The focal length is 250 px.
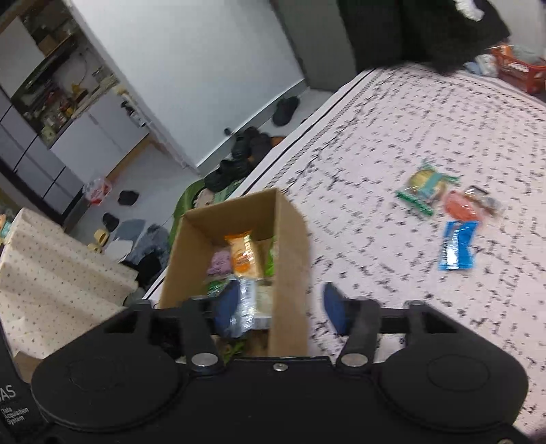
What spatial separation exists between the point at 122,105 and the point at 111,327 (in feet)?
5.516

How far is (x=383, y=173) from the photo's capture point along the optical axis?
360 mm

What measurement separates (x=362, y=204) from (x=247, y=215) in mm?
164

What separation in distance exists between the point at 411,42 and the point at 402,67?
78mm

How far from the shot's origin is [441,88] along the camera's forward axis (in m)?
0.400

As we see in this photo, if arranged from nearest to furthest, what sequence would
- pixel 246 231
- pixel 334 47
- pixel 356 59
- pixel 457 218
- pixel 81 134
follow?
1. pixel 457 218
2. pixel 246 231
3. pixel 356 59
4. pixel 334 47
5. pixel 81 134

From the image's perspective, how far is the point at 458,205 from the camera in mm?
265

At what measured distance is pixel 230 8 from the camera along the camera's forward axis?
0.997m

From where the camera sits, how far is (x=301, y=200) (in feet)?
1.331

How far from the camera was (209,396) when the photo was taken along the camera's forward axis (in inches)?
1.75

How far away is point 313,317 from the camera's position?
0.293m

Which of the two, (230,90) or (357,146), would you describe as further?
(230,90)

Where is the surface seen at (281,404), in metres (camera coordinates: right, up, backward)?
(0.000, -0.037, -0.044)

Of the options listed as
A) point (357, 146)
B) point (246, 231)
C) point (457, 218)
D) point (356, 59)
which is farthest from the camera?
point (356, 59)

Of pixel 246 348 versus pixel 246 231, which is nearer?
pixel 246 348

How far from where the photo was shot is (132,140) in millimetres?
2084

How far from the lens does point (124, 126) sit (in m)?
1.961

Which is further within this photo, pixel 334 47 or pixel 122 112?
pixel 122 112

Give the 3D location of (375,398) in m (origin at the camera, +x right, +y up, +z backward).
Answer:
(0.021, -0.037, -0.043)

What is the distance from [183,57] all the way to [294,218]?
120.8 centimetres

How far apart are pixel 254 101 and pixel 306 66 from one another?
1.430 feet

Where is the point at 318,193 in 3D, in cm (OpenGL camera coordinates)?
(6.2, 4.9, -39.8)

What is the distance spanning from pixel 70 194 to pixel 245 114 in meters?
2.382
